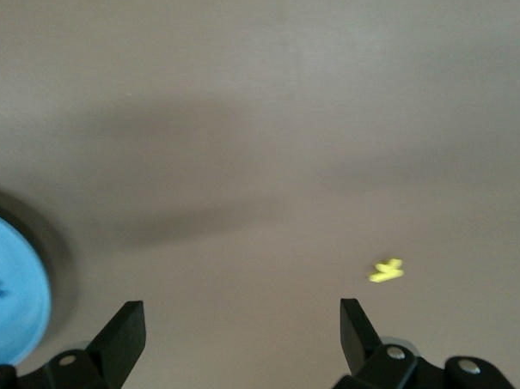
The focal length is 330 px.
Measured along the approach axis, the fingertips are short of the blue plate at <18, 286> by 16.1 cm.
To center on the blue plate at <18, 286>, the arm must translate left.
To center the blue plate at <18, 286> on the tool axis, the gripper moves 23.3 cm to the left and 6.1 cm down.
